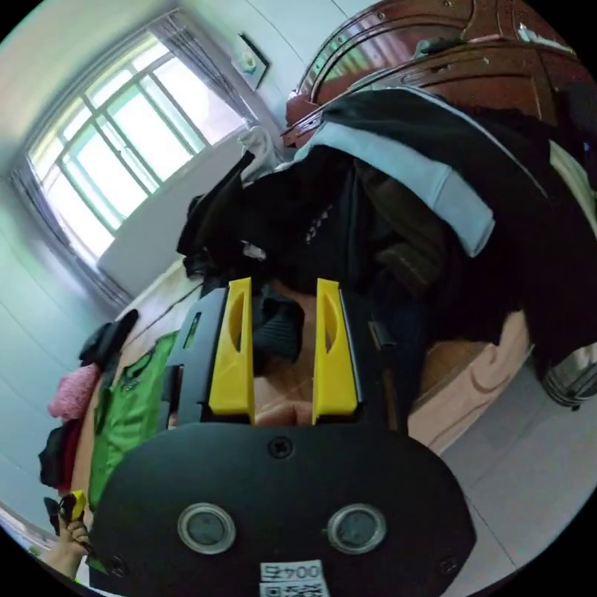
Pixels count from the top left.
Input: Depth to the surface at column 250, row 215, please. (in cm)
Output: 51.6 cm
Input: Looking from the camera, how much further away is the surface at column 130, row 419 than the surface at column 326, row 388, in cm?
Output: 35.1 cm
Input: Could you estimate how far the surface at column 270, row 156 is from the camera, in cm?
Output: 51.1 cm
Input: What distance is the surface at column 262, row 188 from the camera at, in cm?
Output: 47.7 cm
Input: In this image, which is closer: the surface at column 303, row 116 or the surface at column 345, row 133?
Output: the surface at column 345, row 133
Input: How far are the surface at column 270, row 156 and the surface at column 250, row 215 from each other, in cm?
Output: 19.2 cm
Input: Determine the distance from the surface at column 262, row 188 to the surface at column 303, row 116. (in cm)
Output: 150.5 cm
